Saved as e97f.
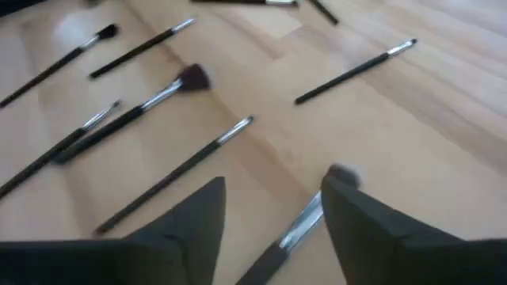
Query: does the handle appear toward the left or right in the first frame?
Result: left
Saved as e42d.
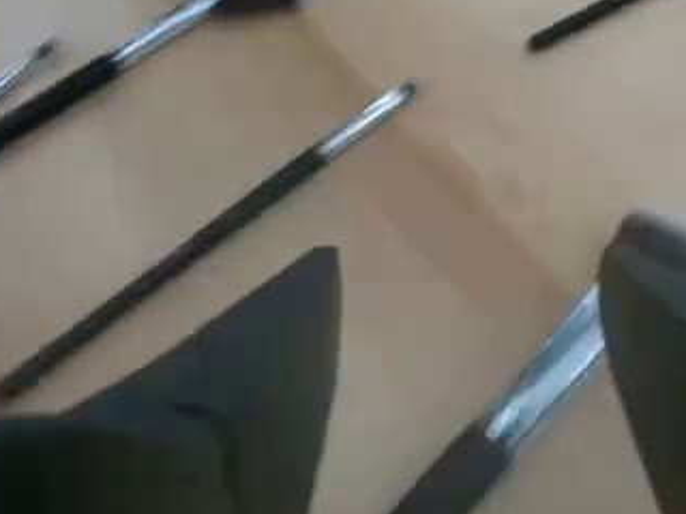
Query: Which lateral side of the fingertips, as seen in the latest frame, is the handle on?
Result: left
